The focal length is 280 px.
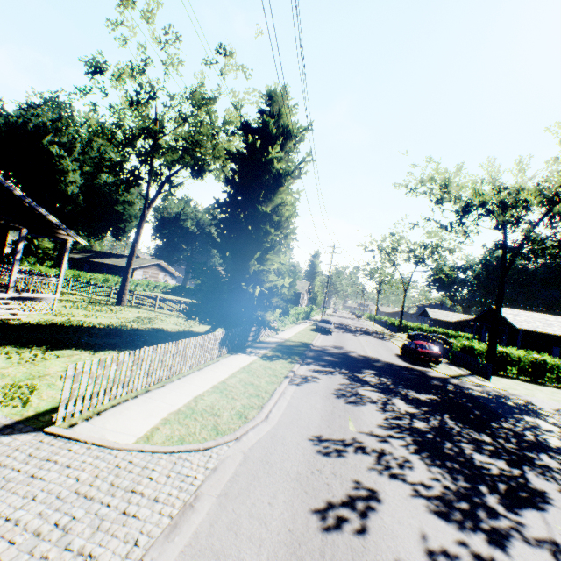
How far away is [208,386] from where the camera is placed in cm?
919

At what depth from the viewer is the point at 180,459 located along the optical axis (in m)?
5.31

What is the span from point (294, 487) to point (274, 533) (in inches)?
43.8

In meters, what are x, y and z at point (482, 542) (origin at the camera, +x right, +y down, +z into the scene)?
(3.35, 4.34, 4.65)

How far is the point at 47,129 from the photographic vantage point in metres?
39.1

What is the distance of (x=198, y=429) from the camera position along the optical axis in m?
6.42

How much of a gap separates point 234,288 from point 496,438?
43.9ft

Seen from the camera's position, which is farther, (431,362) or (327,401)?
(431,362)

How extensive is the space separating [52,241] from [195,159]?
181ft

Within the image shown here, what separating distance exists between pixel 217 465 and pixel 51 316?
51.7ft

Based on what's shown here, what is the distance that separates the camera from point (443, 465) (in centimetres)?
693

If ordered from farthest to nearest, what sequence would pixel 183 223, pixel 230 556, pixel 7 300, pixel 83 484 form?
pixel 183 223, pixel 7 300, pixel 83 484, pixel 230 556

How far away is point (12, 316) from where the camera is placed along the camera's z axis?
532 inches

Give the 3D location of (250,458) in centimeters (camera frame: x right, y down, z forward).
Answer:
(-63, 368, 581)

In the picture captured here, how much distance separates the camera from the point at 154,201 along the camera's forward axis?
2608 cm

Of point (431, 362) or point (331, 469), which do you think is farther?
point (431, 362)

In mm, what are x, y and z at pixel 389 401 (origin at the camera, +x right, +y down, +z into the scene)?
(4374, 4866, 11242)

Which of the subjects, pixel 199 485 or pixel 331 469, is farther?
pixel 331 469

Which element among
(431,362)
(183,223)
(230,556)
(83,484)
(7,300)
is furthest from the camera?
(183,223)

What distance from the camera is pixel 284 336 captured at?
77.5 ft

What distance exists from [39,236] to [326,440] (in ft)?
69.1

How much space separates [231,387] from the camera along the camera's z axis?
9.48m

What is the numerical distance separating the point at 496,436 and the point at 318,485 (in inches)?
315
